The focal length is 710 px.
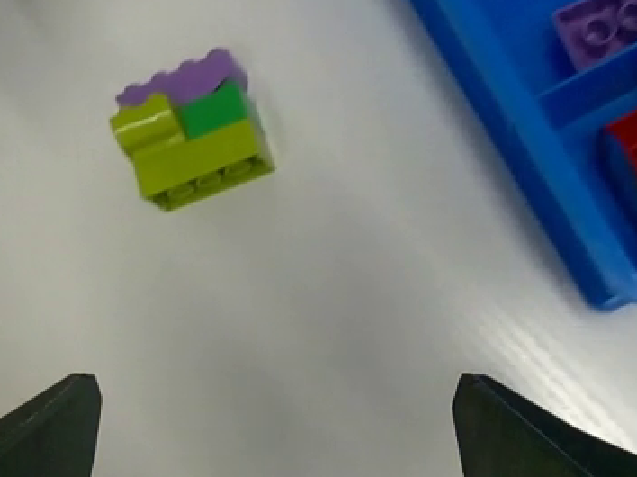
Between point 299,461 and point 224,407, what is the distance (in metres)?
0.047

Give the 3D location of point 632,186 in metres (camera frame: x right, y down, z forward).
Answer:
(0.129, -0.021, 0.297)

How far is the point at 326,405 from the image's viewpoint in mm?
338

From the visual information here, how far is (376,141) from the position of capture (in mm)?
360

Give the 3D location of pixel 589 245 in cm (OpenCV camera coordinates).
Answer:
(9.4, 0.3, 24.9)

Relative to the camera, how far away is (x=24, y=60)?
0.416 metres

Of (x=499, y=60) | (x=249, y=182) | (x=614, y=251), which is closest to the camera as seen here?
(x=614, y=251)

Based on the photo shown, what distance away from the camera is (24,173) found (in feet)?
1.315

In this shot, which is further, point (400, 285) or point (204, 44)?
point (204, 44)

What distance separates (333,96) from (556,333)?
160 mm

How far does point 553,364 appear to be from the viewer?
1.052 feet

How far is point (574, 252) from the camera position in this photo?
1.022 ft

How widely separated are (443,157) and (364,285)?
0.073m

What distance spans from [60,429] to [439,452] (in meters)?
0.236

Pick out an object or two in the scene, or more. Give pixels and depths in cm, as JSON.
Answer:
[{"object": "tray", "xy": [520, 123], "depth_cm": 26.2}]

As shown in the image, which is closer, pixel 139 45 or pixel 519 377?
pixel 519 377

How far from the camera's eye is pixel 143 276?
1.222 feet

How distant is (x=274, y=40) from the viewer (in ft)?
1.257
